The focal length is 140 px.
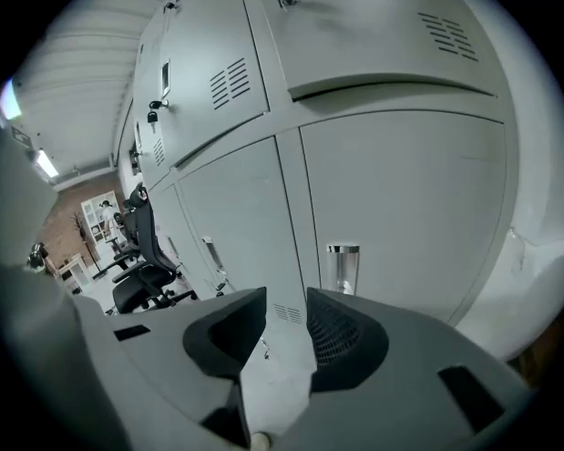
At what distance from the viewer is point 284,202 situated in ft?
0.587

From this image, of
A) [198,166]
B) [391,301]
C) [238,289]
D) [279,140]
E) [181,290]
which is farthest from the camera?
[181,290]

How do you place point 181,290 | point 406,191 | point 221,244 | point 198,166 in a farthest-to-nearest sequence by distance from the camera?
point 181,290
point 221,244
point 198,166
point 406,191

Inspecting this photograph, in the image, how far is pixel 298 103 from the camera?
120 mm

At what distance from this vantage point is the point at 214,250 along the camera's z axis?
308mm

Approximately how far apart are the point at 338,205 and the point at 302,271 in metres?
0.122

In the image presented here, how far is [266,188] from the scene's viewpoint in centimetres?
18.1

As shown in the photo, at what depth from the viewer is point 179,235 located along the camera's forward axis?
38.3cm

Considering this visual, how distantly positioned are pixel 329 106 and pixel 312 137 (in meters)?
0.038

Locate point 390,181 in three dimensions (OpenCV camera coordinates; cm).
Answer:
(11.1, -4.5, 11.6)

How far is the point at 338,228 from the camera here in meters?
0.162

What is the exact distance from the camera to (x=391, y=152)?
10.4 centimetres

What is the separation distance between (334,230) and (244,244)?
0.162m

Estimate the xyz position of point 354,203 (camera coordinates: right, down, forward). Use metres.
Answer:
(0.081, -0.024, 0.141)

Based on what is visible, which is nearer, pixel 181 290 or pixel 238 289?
pixel 238 289

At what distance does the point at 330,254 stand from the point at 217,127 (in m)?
0.251

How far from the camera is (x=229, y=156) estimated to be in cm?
18.4

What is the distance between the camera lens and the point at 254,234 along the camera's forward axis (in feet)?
0.744

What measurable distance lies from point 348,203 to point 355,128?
0.264 ft

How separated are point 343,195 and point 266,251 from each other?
0.492 ft

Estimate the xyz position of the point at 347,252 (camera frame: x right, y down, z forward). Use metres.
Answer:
(0.086, 0.036, 0.169)

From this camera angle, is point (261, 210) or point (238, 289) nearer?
point (261, 210)

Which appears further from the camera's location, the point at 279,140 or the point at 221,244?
the point at 221,244
